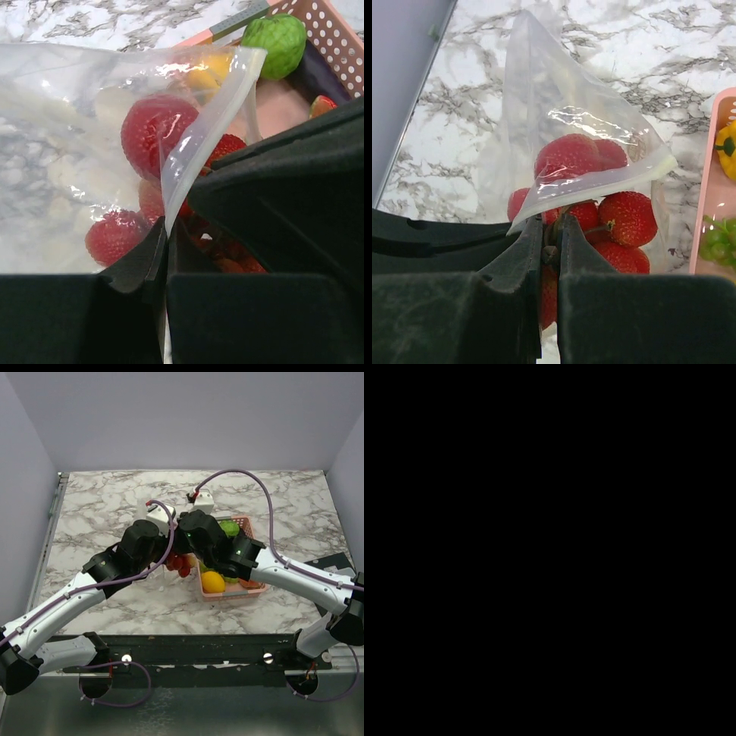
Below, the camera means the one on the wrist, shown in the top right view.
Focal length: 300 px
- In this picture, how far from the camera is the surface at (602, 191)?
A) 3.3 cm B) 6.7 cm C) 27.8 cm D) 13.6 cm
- D)
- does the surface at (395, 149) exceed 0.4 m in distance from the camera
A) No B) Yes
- B)
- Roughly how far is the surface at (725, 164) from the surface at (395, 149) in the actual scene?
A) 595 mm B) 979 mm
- A)
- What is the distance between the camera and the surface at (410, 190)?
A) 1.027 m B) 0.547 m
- B)
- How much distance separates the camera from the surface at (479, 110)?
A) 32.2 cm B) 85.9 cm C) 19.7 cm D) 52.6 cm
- D)
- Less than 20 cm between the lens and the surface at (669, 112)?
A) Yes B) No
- B)
